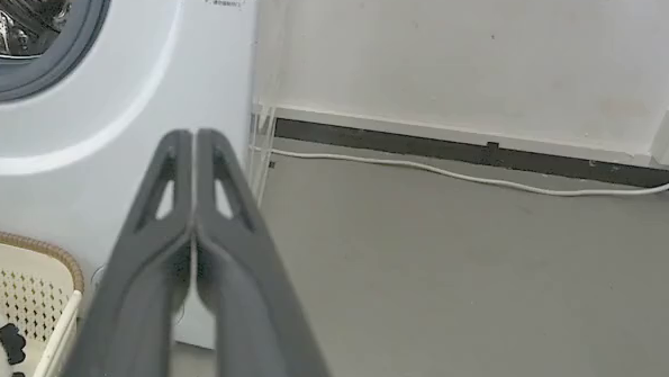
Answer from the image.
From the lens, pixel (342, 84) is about 1.054 m away.
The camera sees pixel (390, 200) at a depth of 1.020 m.
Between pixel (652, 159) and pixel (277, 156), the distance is 0.638 m.
